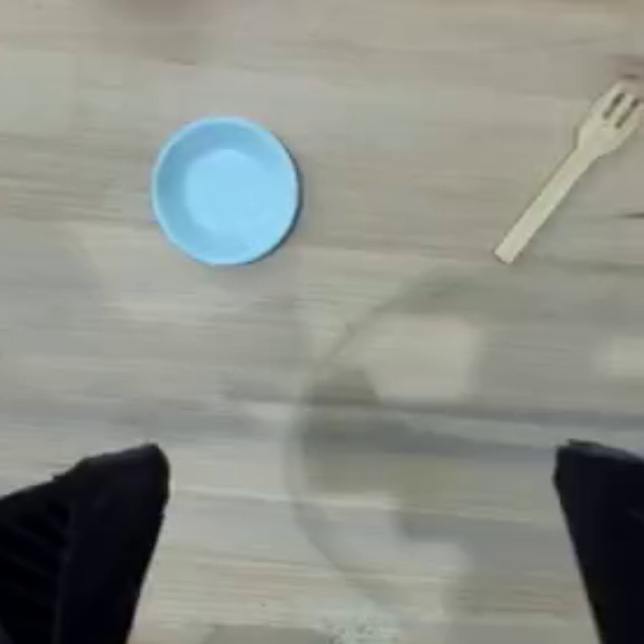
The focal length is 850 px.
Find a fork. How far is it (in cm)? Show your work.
Pixel: (612, 117)
Edge pixels: (509, 230), (633, 96)
Span in pixels = √((633 - 509)² + (230 - 96)²) = 183 px
Physical span ≈ 9.7 cm
Distance = focal length · physical span / span in pixels = 850 · 9.7 / 183 = 45.1 cm
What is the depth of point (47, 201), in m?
0.471
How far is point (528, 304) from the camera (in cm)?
47.6
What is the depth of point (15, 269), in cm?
47.4
